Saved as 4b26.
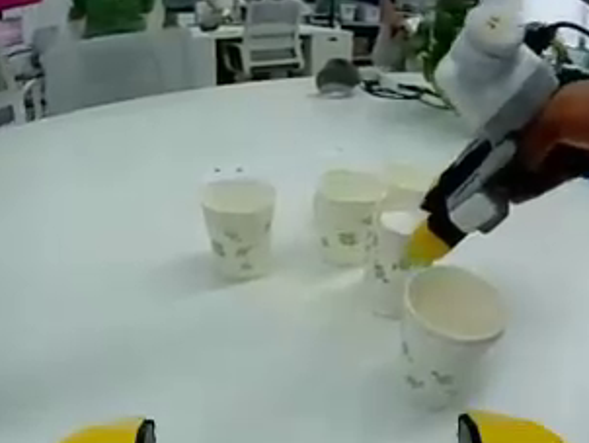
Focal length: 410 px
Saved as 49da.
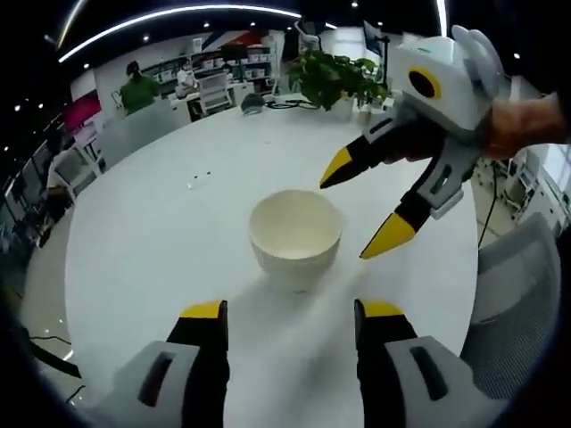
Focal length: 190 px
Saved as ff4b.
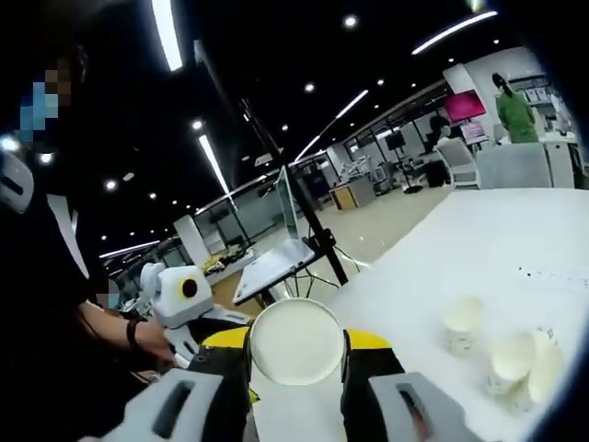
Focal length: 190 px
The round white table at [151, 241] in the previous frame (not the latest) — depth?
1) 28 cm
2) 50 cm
1
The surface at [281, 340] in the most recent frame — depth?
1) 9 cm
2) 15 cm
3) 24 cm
1
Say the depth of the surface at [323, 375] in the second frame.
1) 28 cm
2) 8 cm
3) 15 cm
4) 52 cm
3
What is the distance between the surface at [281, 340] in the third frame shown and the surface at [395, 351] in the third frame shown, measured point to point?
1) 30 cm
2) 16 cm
1
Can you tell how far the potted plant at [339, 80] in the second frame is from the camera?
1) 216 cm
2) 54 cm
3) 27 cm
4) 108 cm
2
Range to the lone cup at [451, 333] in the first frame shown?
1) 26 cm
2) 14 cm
1
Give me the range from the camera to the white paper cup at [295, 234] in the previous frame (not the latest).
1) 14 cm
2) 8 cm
1
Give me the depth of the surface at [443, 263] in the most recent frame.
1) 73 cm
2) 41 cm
2
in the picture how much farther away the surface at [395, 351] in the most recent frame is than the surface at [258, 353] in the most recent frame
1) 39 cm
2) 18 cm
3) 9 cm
2
